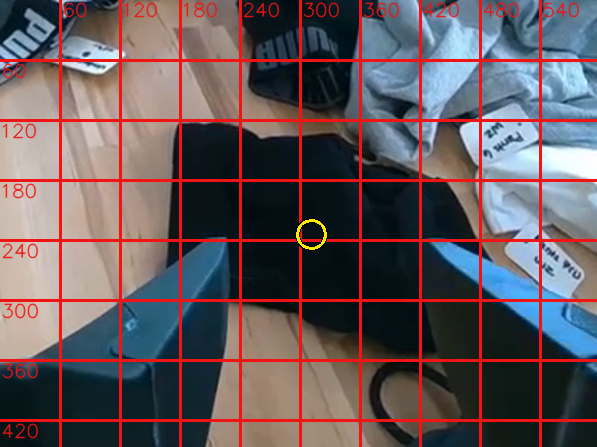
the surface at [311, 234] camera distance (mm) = 284
